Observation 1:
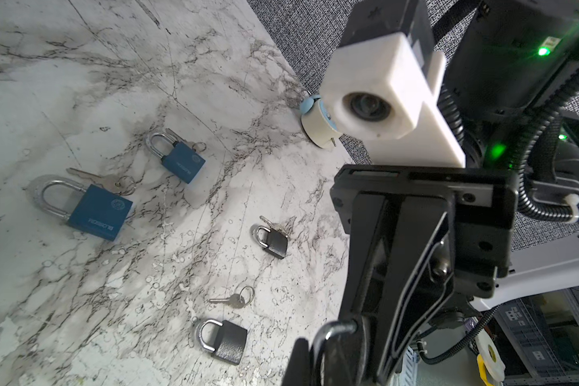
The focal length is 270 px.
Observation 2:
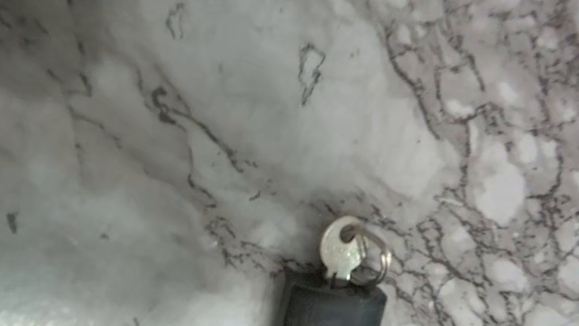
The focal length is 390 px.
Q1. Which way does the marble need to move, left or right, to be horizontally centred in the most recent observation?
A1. left

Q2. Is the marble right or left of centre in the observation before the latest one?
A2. left

